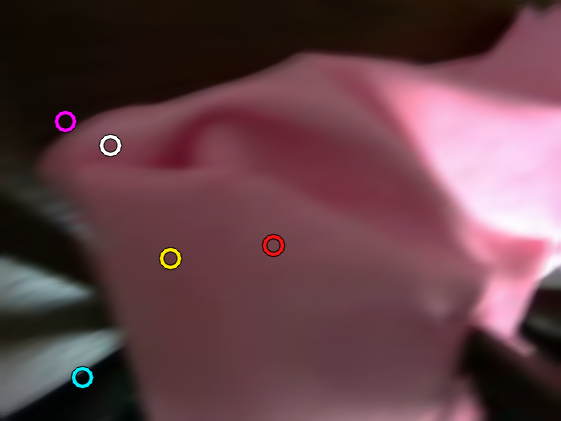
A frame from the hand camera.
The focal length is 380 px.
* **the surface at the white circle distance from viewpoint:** 8.2 centimeters
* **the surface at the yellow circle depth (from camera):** 8.8 centimeters
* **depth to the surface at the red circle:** 9.0 centimeters
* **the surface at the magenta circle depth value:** 7.8 centimeters
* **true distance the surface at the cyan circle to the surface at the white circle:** 4.5 centimeters
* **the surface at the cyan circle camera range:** 7.0 centimeters
